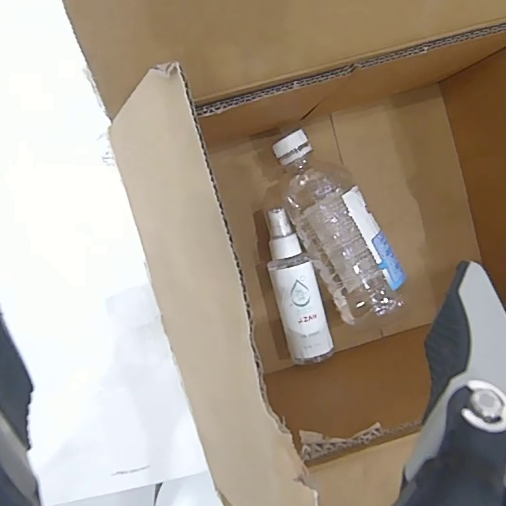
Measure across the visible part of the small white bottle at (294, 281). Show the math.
True span ≈ 14.0 cm
Endpoints: (275, 207), (315, 362)
Apparent span = √((315 - 275)² + (362 - 207)²) = 160 px
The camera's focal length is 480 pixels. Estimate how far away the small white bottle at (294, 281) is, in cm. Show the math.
Distance = focal length × true span / apparent span = 480 × 14.0 / 160 = 42.0 cm
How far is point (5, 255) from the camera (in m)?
0.436
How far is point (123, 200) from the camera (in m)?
0.442
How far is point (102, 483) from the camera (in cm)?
45.4
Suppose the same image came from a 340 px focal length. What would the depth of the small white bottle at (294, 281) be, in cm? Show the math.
Distance = focal length × true span / apparent span = 340 × 14.0 / 160 = 29.8 cm
